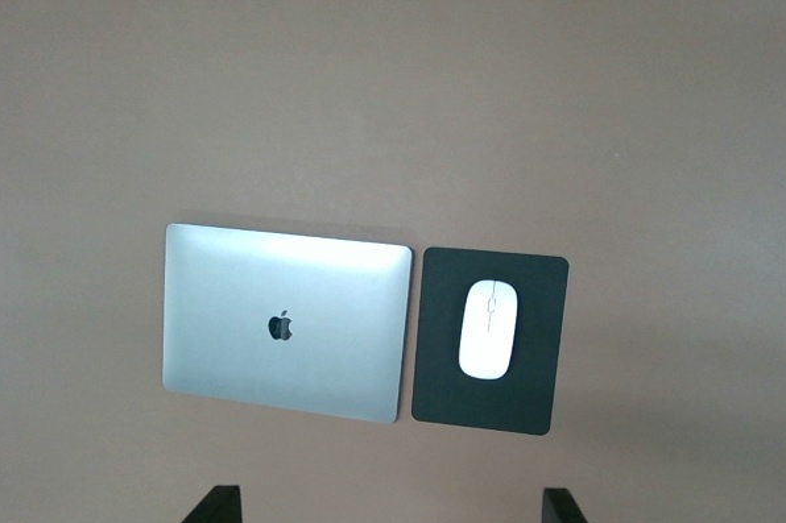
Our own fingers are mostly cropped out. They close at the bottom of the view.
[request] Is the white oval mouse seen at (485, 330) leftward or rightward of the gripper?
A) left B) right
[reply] B)
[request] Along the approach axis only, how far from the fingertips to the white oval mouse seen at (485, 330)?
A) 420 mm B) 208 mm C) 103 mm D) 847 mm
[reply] A)
